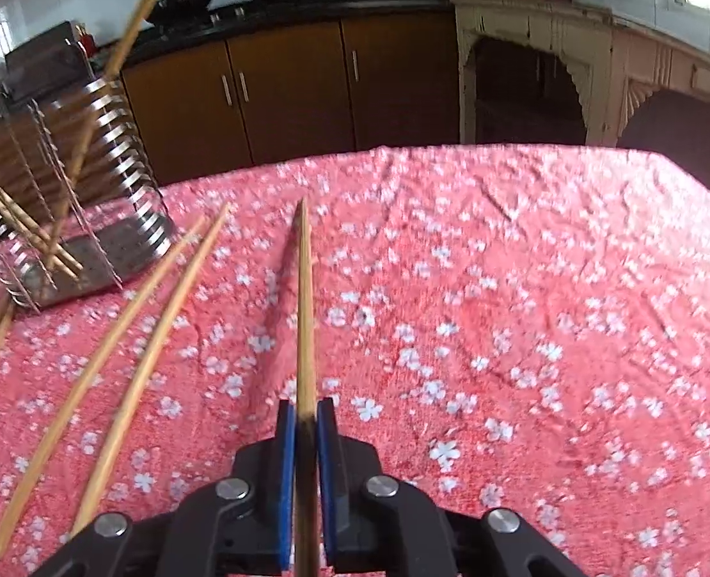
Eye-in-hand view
### How far into the scene is the spot at pixel (542,514), counting from the camera? Reply in plain English.
It's 11.6 cm away.

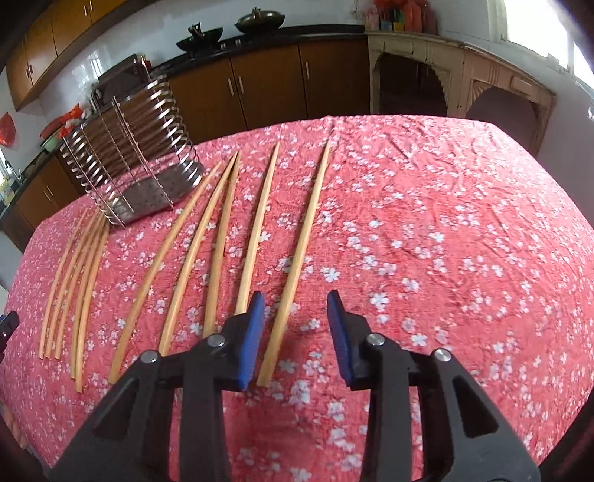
### How far into the scene is the spot at pixel (191,364), counting from the camera? Reply in plain English.
It's 6.2 cm away.

